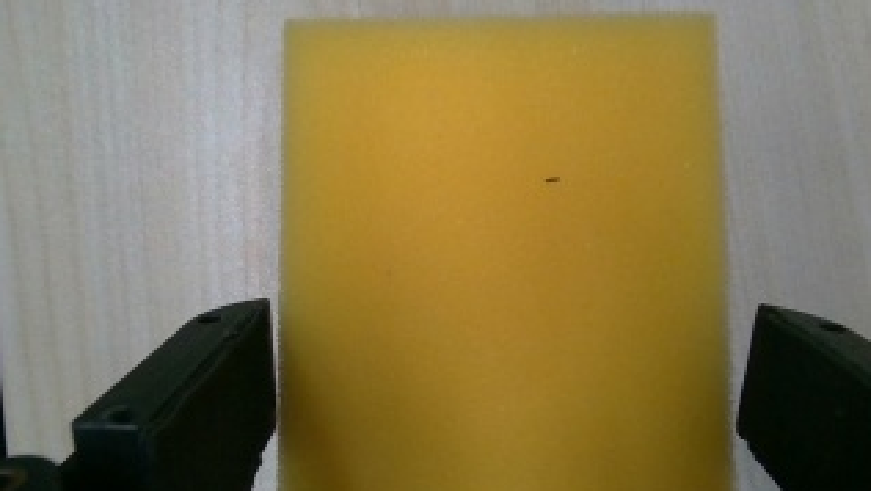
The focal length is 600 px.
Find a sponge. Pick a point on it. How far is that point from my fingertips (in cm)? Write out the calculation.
Where the fingertips would meet: pixel (495, 321), depth ≈ 11.2 cm
Sponge: pixel (503, 475), depth ≈ 8.9 cm
Forward = object depth − fingertip depth = 8.9 − 11.2 = -2.3 cm
Right of the fingertips ≈ -0.1 cm
Down from the fingertips ≈ 2.2 cm
Total distance = √(forward² + right² + down²) = √((-2.3)² + (-0.1)² + 2.2²) = 3.2 cm
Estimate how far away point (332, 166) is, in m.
0.093
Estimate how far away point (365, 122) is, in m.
0.093
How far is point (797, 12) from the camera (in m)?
0.129
